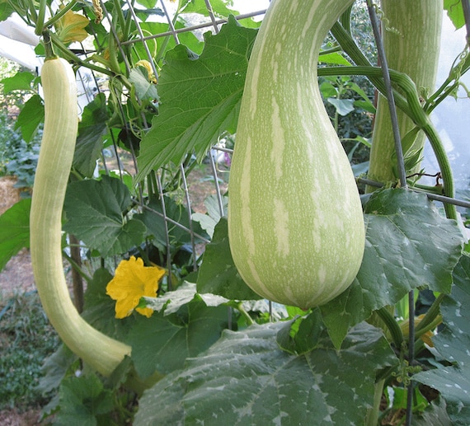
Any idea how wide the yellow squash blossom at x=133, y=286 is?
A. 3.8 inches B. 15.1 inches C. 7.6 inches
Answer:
A
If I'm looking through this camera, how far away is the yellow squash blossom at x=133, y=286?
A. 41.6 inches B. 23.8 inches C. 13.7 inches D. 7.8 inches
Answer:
A
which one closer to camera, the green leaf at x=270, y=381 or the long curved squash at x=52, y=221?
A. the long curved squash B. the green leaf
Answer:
B
